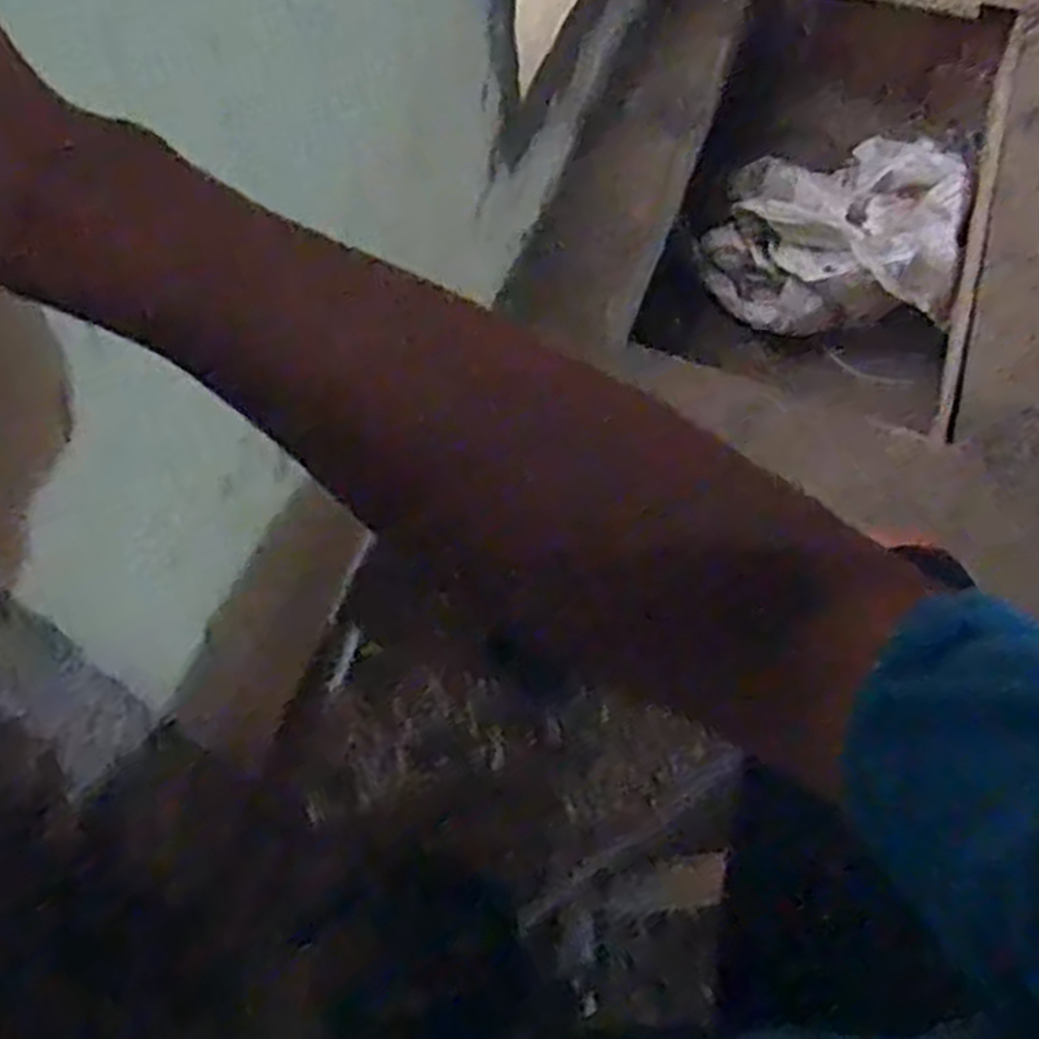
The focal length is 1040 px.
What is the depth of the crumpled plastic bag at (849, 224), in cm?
130.1
